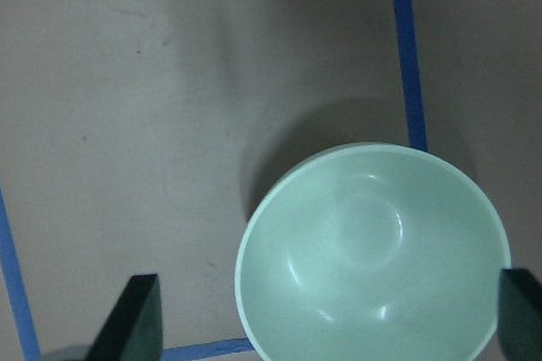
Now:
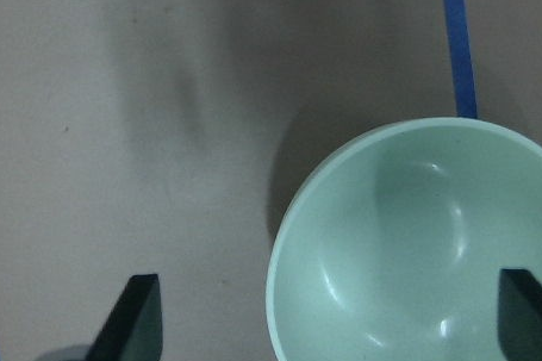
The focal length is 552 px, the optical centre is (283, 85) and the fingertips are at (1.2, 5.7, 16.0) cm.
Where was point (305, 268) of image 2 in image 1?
[271, 258]
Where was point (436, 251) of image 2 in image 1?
[380, 249]
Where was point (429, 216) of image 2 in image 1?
[373, 221]
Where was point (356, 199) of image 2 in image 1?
[315, 204]
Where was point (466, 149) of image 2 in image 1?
[399, 171]
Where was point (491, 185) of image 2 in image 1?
[421, 200]
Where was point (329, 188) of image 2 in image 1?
[289, 195]
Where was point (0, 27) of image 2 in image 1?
[32, 55]
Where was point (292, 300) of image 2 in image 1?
[259, 284]
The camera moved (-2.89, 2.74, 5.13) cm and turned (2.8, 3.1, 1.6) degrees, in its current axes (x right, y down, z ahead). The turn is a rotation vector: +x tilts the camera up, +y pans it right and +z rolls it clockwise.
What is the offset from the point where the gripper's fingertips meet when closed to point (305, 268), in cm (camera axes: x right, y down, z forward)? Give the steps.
In image 1: (271, 258)
Lens distortion: small
Corrected for the turn = (271, 258) rotated by (-2.8, -3.1, -1.6) degrees = (246, 289)
Disparity in x = 246 - 305 = -59 px
Pixels from centre = 246 - 283 = -37 px
Depth = (focal length * move right - pixels from centre * move ahead) / disparity = (552 * (-2.89) - (-37) * 5.13) / (-59) = (-1595.28 - (-189.81)) / (-59) = -1405.47 / (-59) = 23.8 cm
Right of the camera = (x - centre x) * depth / focal length = (305 - 283) * 23.8 / 552 = 0.9 cm
Down from the camera = (y - centre y) * depth / focal length = (268 - 85) * 23.8 / 552 = 7.9 cm
From the fingertips = (right, down, depth) - fingertips = (0.9, 7.9, 23.8) - (1.2, 5.7, 16.0) = (-0.3, 2.2, 7.8) cm
Between the fingers? no
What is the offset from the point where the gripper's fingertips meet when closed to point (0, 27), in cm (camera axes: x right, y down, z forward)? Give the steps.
In image 1: (32, 55)
Lens distortion: small
Corrected for the turn = (32, 55) rotated by (-2.8, -3.1, -1.6) degrees = (-5, 89)
Disparity in y = 89 - 27 = 62 px
Pixels from centre = 89 - 85 = 4 px
Depth = (focal length * move down - pixels from centre * move ahead) / disparity = (552 * 2.74 - 4 * 5.13) / 62 = (1512.48 - 20.52) / 62 = 1491.96 / 62 = 24.1 cm
Right of the camera = (x - centre x) * depth / focal length = (0 - 283) * 24.1 / 552 = -12.4 cm
Down from the camera = (y - centre y) * depth / focal length = (27 - 85) * 24.1 / 552 = -2.5 cm
From the fingertips = (right, down, depth) - fingertips = (-12.4, -2.5, 24.1) - (1.2, 5.7, 16.0) = (-13.6, -8.2, 8.1) cm
Between the fingers? no
